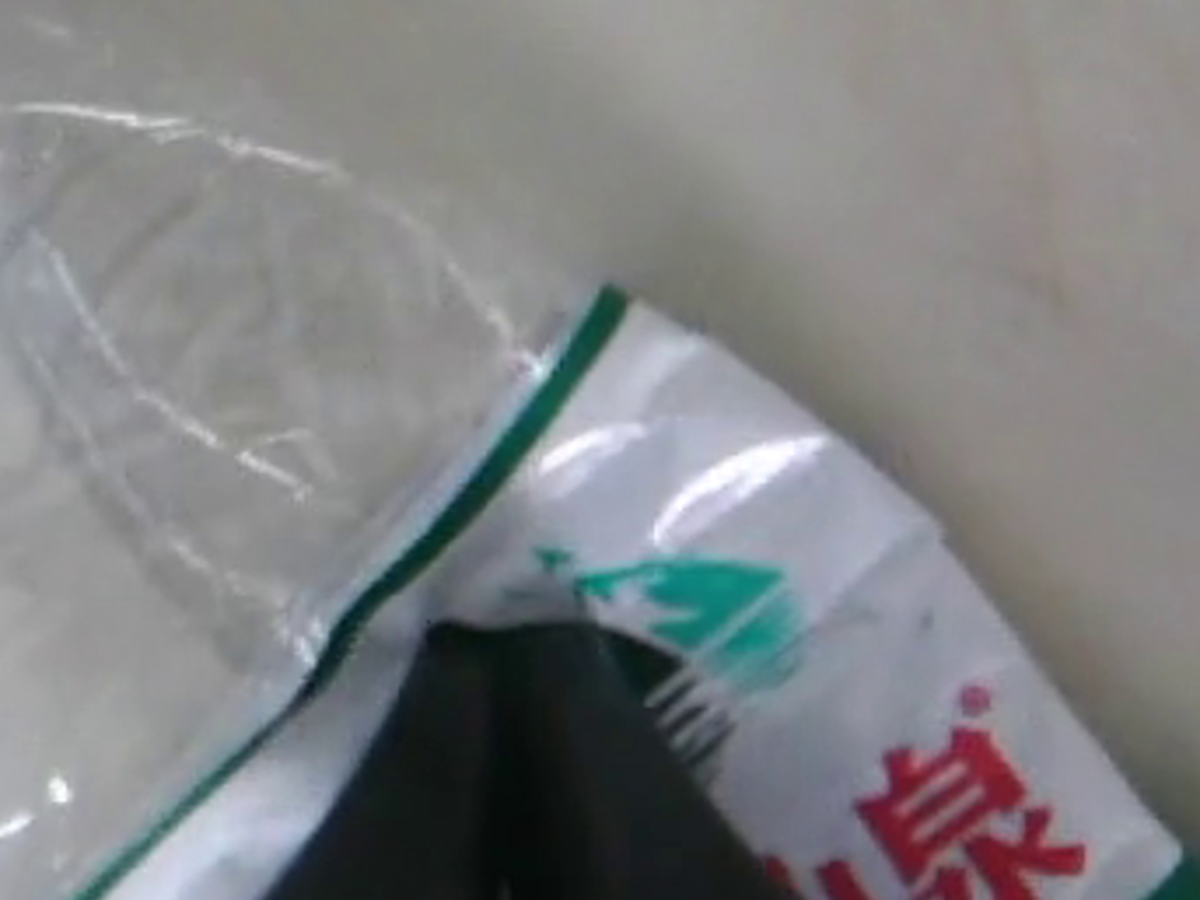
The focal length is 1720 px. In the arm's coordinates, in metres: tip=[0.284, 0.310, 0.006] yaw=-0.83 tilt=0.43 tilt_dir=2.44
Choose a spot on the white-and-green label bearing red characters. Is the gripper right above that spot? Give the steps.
White-and-green label bearing red characters: pixel (981, 831)
Spot straight below the gripper: (547, 724)
Gap right in the picture ≈ 0.031 m
Gap up in the picture ≈ 0.008 m (measured parallel to the ground, though from here the point appears below the landing spot)
Picture right, in the arm's axes = (cos(yaw), sin(yaw)) = (cos(-0.83), sin(-0.83)) = (0.675, -0.738)
Picture up, in the arm's axes = (-sin(yaw), cos(yaw)) = (0.738, 0.675)
Move = gap right × picture right + gap up × picture up = 0.031 × (0.675, -0.738) + 0.008 × (0.738, 0.675) = (0.027, -0.017) m
Target = tip + move = (0.284, 0.310) + (0.027, -0.017) = (0.311, 0.293) m
Length of the move = √(0.027² + (-0.017)²) = 0.032 m
Lined up (within 0.02 m)? 0.032 ≥ 0.02, so no
